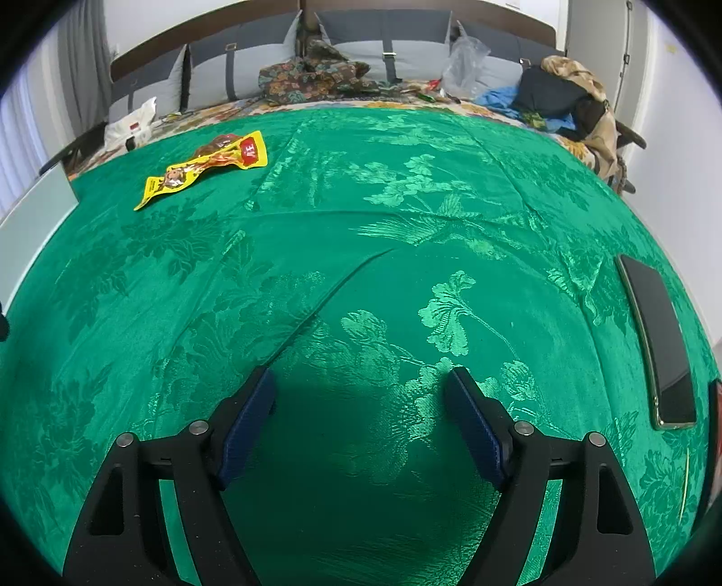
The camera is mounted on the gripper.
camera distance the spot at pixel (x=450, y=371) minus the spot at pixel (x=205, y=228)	-7.3 centimeters
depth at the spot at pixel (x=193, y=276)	16.5 centimeters
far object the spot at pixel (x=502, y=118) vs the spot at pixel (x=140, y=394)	the spot at pixel (x=502, y=118)
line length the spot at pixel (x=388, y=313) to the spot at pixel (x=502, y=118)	98.2 centimeters
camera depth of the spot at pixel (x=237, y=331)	13.9 centimeters
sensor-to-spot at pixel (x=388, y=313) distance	14.6 centimeters
